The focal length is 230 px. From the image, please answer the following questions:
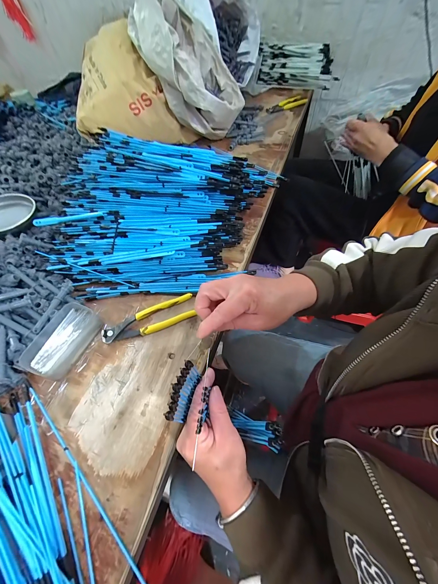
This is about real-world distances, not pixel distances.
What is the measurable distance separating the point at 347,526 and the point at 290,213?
30.28 inches

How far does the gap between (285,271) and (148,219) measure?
2.536 feet

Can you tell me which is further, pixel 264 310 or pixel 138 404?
pixel 138 404

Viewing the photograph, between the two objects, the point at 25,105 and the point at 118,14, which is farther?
the point at 118,14

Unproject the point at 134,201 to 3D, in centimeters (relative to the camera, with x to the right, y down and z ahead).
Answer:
(-17.6, -18.8, 47.4)

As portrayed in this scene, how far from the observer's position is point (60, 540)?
247 mm

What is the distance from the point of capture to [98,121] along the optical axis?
2.085ft

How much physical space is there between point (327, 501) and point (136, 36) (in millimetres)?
995

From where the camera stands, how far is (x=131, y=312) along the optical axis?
42.4 cm

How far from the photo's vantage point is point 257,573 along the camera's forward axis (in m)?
0.211

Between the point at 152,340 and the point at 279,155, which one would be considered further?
the point at 279,155

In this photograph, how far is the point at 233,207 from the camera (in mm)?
483

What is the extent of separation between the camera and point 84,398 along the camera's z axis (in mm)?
345

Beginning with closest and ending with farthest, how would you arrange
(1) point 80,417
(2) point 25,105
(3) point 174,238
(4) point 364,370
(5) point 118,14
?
1. (4) point 364,370
2. (1) point 80,417
3. (3) point 174,238
4. (2) point 25,105
5. (5) point 118,14

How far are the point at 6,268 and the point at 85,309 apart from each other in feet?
0.610

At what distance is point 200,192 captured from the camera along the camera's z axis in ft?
1.501

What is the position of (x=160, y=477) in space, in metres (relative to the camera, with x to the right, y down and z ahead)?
(-0.074, 0.235, 0.288)

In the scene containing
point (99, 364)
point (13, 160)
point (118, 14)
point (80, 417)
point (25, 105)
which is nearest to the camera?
point (80, 417)

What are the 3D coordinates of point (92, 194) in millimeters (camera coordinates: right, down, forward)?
(-267, -206, 480)

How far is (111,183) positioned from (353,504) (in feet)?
1.959

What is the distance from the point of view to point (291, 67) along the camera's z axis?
93.7 cm

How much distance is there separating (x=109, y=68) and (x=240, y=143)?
40.3 centimetres

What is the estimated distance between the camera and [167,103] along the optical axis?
65.1 cm
